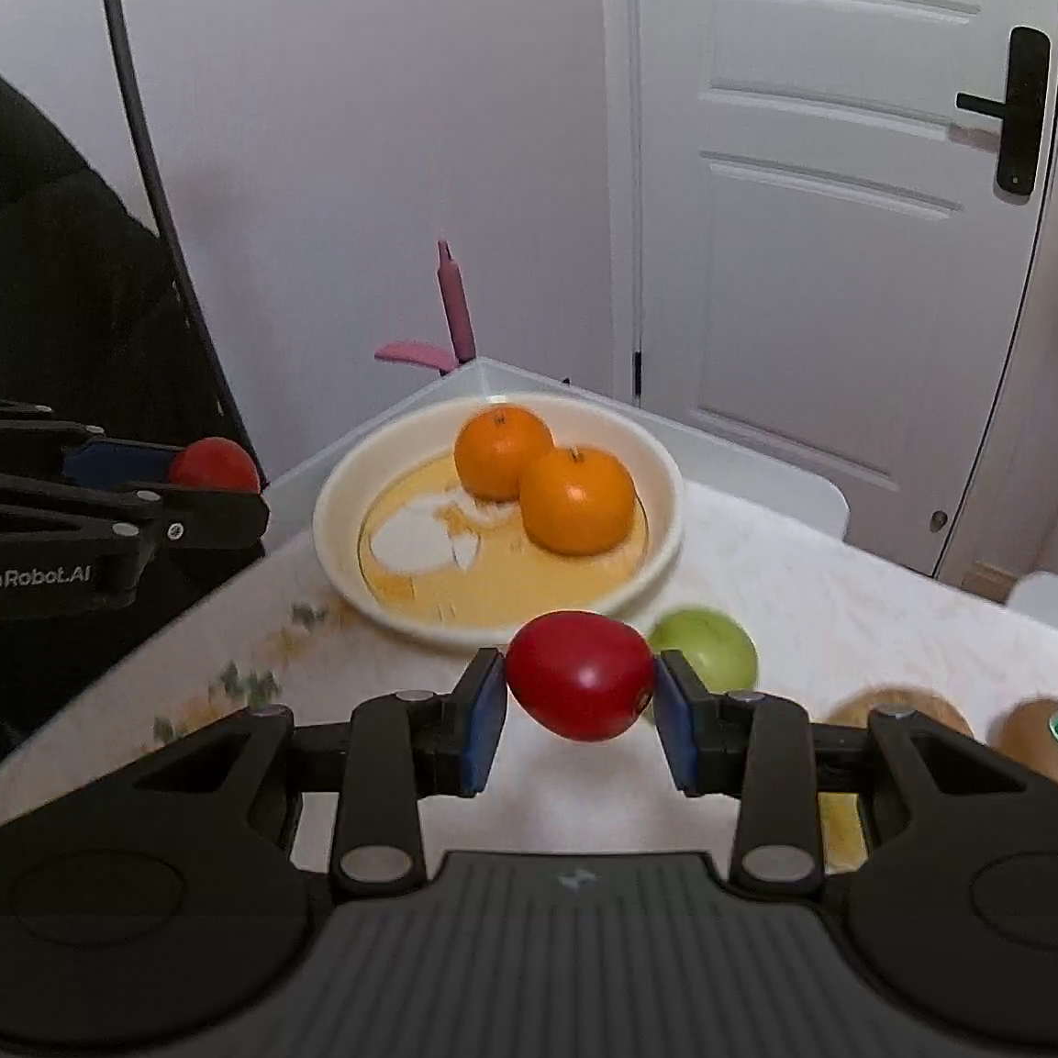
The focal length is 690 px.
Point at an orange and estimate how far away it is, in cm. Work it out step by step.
Location: (501, 438)
Endpoints: (469, 491), (527, 409)
Span in pixels = √((527 − 469)² + (491 − 409)²) = 100 px
Real span ≈ 5.8 cm
Depth = focal length × real span / span in pixels = 690 × 5.8 / 100 = 40.0 cm
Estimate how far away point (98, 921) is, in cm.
4.1
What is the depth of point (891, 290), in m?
1.07
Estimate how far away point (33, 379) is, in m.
0.41
